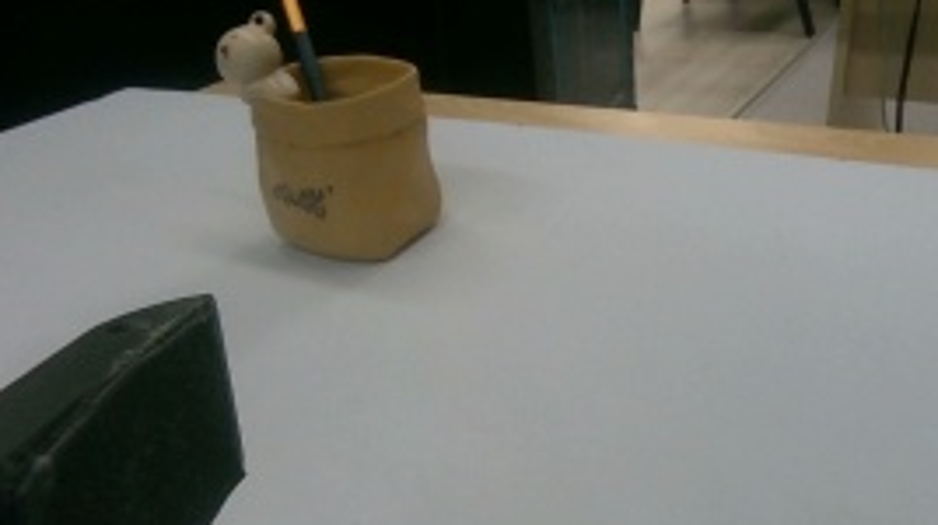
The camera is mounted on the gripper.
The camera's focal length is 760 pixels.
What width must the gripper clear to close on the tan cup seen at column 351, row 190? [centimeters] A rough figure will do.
8 cm

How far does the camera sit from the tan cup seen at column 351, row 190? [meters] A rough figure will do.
0.33 m

